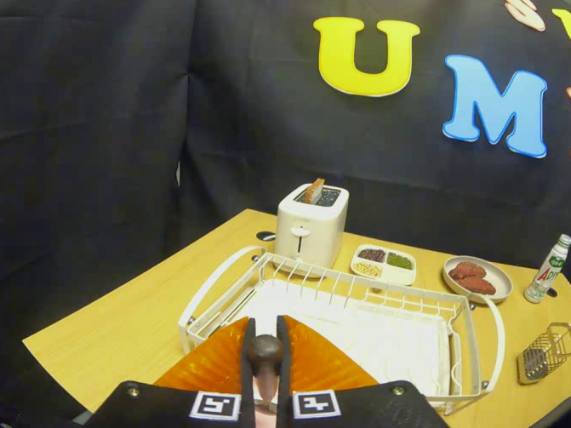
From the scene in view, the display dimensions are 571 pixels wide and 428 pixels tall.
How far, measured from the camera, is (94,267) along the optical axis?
745 mm

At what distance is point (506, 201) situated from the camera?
26.24 inches

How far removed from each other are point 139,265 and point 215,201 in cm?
41.0

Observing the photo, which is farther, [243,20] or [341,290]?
[243,20]

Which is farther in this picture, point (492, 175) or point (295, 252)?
point (492, 175)

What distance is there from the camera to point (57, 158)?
1.797 feet

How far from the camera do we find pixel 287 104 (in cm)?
83.2

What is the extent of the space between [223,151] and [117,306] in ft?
2.33

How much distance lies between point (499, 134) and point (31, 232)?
1.38m

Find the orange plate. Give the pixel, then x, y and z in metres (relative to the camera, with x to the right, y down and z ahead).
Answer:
[207, 368], at (-0.029, 0.068, 0.088)

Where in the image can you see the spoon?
[265, 368]

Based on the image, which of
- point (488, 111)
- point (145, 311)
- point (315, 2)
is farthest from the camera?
point (315, 2)

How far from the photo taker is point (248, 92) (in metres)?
0.85

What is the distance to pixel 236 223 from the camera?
0.87m

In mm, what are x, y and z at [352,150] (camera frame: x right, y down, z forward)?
(207, -222, 815)

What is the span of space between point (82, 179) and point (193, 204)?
490 mm

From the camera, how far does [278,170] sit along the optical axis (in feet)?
3.00

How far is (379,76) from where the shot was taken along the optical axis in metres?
0.72

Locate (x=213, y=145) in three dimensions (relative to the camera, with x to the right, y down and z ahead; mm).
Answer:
(-261, -284, 962)
